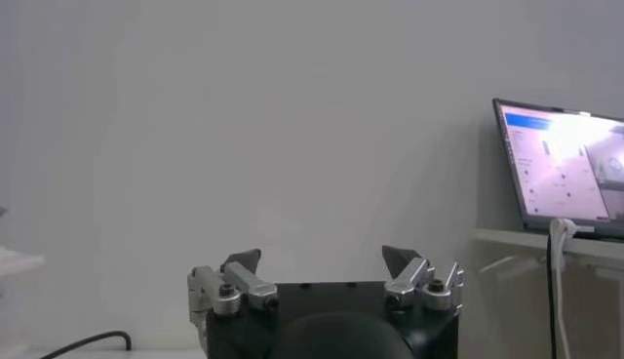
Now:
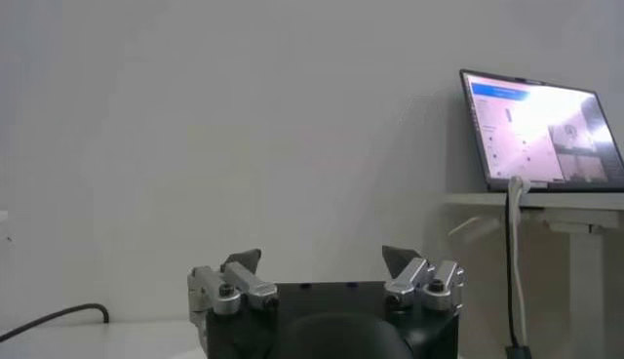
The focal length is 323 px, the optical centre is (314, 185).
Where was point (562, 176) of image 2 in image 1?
[606, 214]
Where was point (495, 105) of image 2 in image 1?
[531, 137]
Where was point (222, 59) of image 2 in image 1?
[253, 90]
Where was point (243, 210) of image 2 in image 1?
[267, 240]
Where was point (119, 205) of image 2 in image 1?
[147, 232]
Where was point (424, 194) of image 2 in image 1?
[454, 228]
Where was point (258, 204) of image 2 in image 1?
[283, 234]
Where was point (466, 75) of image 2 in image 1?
[499, 105]
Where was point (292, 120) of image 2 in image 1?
[320, 150]
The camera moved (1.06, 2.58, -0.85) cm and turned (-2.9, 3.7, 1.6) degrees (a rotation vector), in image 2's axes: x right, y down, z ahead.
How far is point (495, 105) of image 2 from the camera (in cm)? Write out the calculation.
Match in image 1: (531, 137)
Lens distortion: small
With the camera's turn undone = (531, 137) rotated by (2.9, -3.7, -1.6) degrees = (502, 117)
Shift in y = 117 − 105 = 12 px
Pixels from centre = 117 − 185 = -68 px
Depth = (focal length × move down − pixels from centre × move ahead) ÷ shift = (323 × 2.58 − (-68) × (-0.85)) ÷ 12 = (833.34 − 57.8) ÷ 12 = 775.54 ÷ 12 = 64.6 cm
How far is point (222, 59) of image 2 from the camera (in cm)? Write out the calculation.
Match in image 1: (253, 90)
Lens distortion: small
With the camera's turn undone = (253, 90) rotated by (2.9, -3.7, -1.6) degrees = (227, 72)
Shift in y = 72 − 59 = 13 px
Pixels from centre = 72 − 185 = -113 px
Depth = (focal length × move down − pixels from centre × move ahead) ÷ shift = (323 × 2.58 − (-113) × (-0.85)) ÷ 13 = (833.34 − 96.05) ÷ 13 = 737.29 ÷ 13 = 56.7 cm
